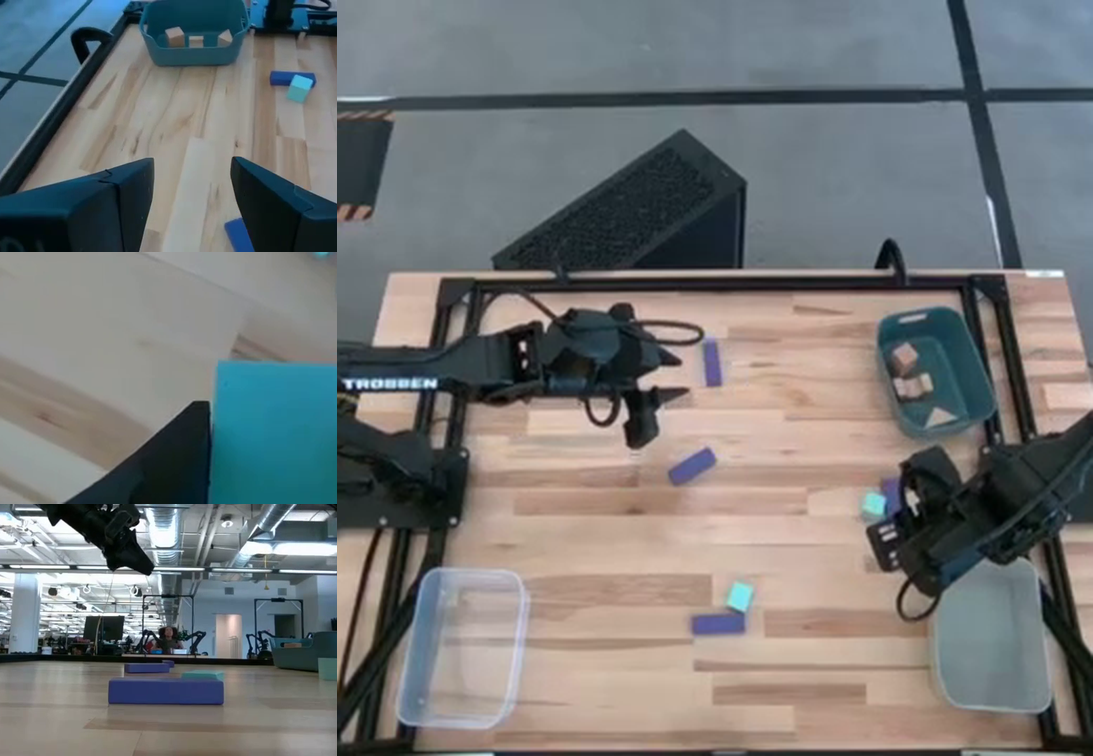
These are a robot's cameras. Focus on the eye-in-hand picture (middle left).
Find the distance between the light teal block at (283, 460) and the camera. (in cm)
9.3 cm.
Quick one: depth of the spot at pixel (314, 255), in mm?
246 mm.
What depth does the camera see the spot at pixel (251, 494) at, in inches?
3.7 in.
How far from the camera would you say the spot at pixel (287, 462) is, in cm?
9.3 cm.
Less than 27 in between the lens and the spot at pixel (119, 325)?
Yes.
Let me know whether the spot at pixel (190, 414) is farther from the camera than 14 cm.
No.
